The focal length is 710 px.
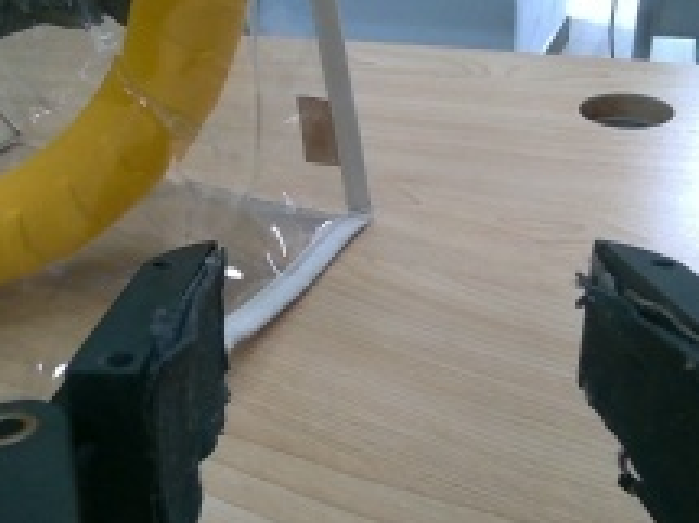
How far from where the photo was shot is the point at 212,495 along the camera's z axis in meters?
0.204

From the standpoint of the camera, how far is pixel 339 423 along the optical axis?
222 mm

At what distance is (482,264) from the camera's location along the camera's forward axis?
287 mm

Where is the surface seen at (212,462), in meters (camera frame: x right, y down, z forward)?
(-0.041, 0.061, 0.213)

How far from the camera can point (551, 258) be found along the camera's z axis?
11.27 inches

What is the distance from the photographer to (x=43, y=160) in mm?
262

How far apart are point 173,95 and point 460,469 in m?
0.160

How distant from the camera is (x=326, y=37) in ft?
0.897

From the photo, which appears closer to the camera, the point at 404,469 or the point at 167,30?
the point at 404,469

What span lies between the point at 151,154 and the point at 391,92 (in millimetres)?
218

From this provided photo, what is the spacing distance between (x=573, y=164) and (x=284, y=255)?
153 millimetres

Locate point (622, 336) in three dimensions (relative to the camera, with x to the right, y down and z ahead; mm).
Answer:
(35, 10, 91)

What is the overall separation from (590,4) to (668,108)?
2.171 metres

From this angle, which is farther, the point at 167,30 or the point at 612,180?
the point at 612,180

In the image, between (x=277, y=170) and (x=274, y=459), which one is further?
(x=277, y=170)

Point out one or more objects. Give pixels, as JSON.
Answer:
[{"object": "yellow ring", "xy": [128, 125]}]

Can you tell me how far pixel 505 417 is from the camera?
219 millimetres

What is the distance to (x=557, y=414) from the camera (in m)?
0.219
